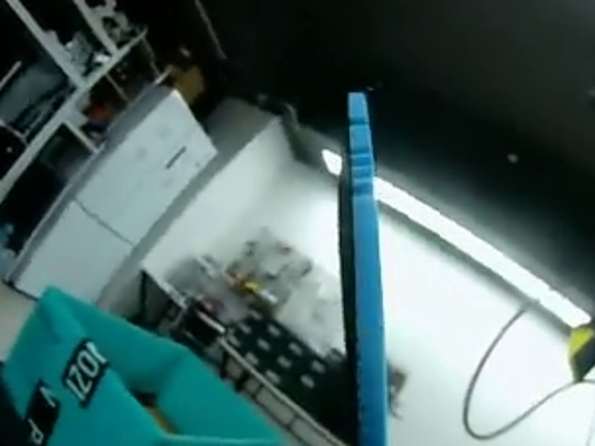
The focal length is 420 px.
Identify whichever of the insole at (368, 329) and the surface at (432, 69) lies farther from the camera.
The surface at (432, 69) is further.
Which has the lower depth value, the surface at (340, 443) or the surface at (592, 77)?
Should be the surface at (592, 77).
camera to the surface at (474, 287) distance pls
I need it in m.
Its depth is about 3.10 m.
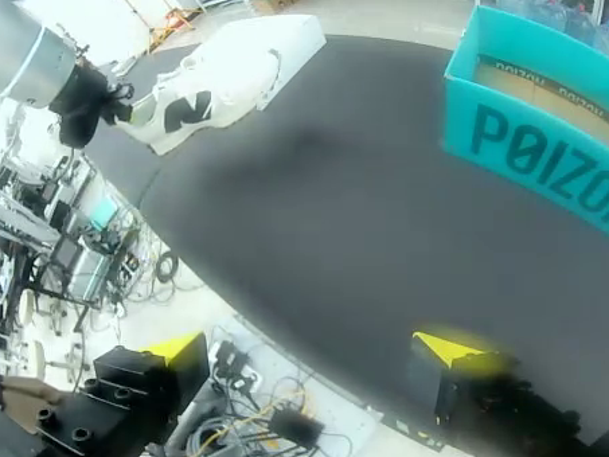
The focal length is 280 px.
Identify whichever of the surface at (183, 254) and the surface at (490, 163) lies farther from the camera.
The surface at (183, 254) is further.
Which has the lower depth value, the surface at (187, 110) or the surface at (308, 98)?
Should be the surface at (187, 110).
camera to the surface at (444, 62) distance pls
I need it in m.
Its depth is about 0.50 m.
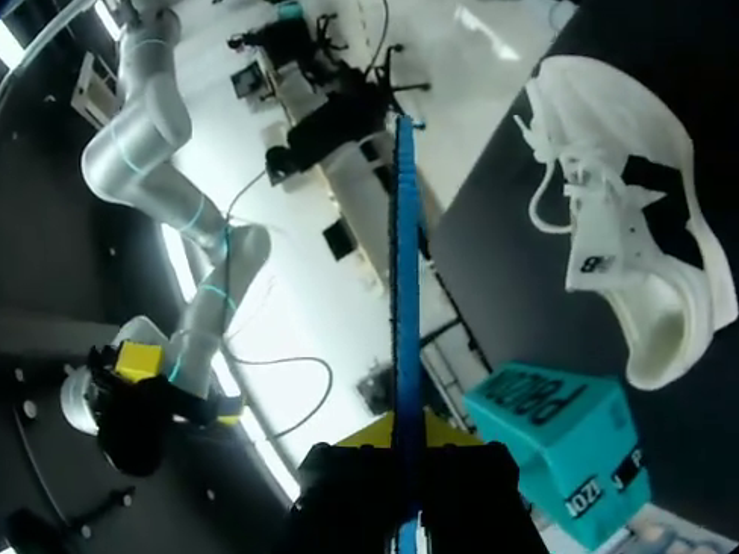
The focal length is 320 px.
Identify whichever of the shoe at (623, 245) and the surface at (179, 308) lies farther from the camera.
The surface at (179, 308) is further.
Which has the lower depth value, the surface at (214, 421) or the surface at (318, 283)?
Should be the surface at (214, 421).
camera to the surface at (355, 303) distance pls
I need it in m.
Its depth is about 3.11 m.
